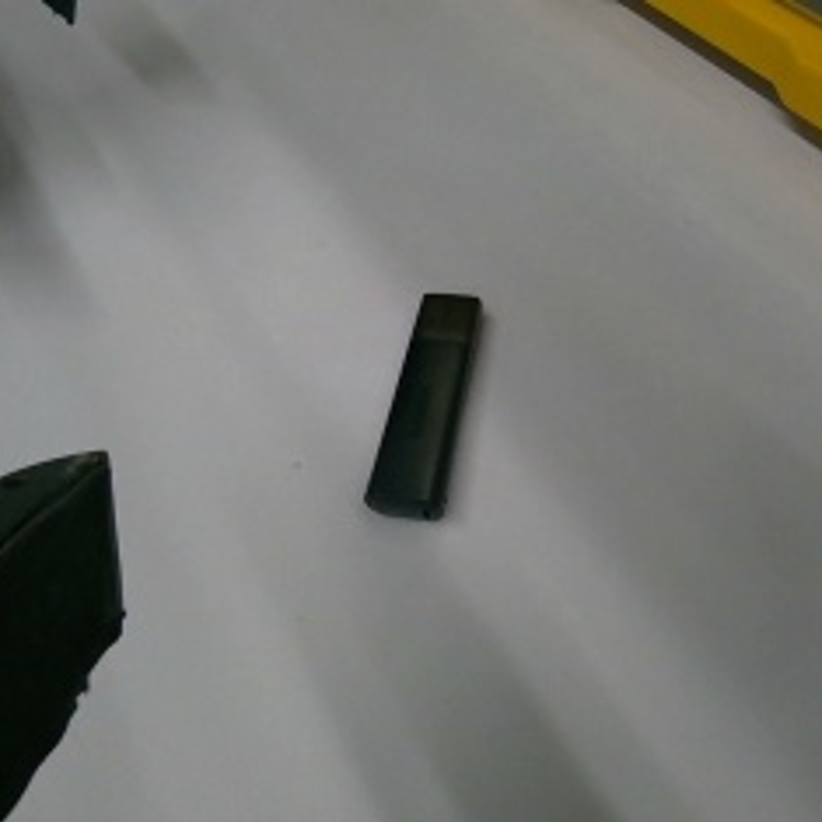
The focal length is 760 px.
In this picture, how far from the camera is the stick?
185 millimeters.
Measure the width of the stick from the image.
16 millimeters.
